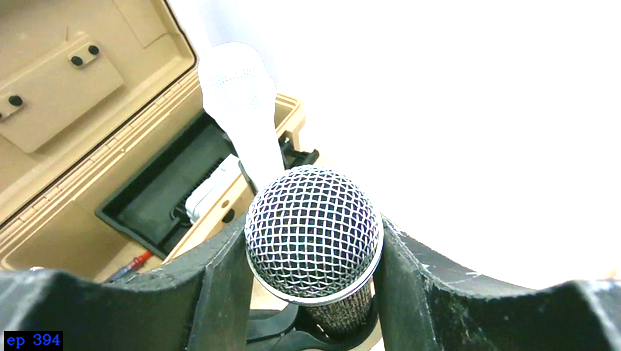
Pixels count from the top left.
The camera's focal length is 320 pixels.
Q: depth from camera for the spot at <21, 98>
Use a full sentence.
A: Looking through the camera, the spot at <21, 98> is about 41.0 cm away.
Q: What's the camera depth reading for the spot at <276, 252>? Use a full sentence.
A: The range from the camera to the spot at <276, 252> is 10.4 cm.
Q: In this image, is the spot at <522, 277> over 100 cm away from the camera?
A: No
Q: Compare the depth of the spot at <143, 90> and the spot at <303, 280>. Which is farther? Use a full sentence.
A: Depth comparison of the spot at <143, 90> and the spot at <303, 280>: the farther is the spot at <143, 90>.
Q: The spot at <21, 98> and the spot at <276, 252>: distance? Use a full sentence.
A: The spot at <21, 98> and the spot at <276, 252> are 49.8 cm apart.
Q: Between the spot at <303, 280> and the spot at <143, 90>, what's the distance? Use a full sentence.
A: The spot at <143, 90> lies at a distance from the spot at <303, 280> of about 57.2 cm.
